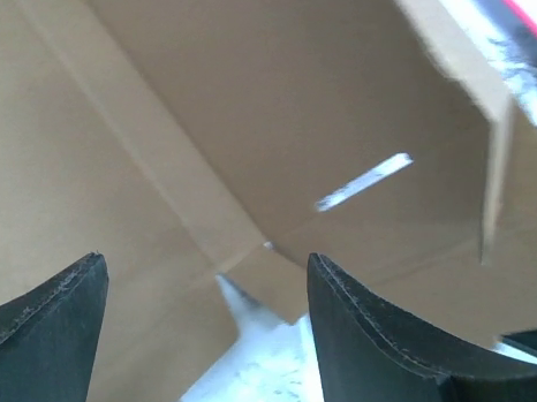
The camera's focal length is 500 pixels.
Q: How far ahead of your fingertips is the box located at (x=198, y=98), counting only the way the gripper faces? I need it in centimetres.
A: Roughly 9.7 centimetres
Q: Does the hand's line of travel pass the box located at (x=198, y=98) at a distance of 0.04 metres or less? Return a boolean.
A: True
